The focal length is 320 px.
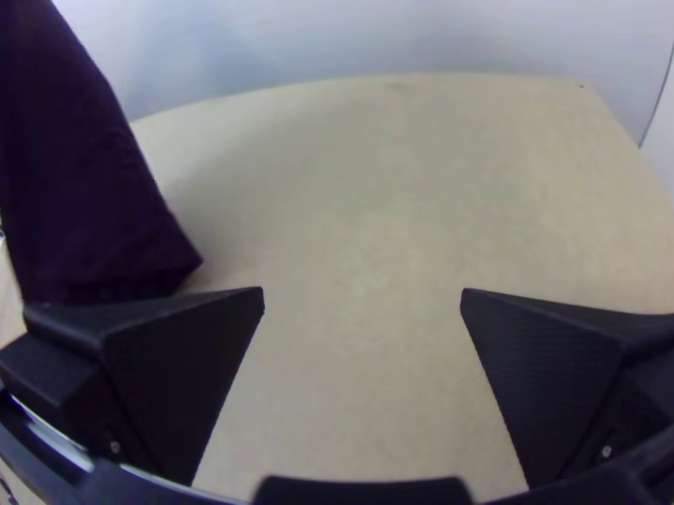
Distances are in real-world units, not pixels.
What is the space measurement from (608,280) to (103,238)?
39.7 centimetres

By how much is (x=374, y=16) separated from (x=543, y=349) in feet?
1.847

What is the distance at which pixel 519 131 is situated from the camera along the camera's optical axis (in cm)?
29.8

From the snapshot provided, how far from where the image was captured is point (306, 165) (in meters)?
0.333

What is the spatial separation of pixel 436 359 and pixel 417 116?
275 mm

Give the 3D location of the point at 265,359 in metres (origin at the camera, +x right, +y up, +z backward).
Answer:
(-0.053, -0.079, -0.224)

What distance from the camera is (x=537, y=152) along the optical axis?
0.902 feet

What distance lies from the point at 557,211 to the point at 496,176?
69 millimetres

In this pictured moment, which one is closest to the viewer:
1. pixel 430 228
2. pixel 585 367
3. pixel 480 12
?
pixel 585 367

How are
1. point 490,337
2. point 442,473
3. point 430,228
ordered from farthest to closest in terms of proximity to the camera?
point 430,228 → point 442,473 → point 490,337

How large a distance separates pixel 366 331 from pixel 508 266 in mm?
118

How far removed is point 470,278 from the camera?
0.225 meters

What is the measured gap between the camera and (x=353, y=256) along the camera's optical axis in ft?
0.846

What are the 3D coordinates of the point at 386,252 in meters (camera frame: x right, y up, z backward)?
(0.039, 0.000, -0.253)

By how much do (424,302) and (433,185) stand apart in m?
0.116

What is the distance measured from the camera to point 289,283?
25.6 centimetres

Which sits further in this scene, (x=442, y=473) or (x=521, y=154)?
(x=521, y=154)

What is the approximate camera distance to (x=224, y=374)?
0.083m

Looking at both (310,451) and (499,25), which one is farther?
(499,25)

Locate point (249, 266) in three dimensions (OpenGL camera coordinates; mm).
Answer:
(-76, -14, -273)

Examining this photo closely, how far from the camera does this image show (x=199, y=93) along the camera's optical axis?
0.619 meters

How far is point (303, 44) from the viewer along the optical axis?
19.63 inches

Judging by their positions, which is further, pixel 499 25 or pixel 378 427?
pixel 499 25
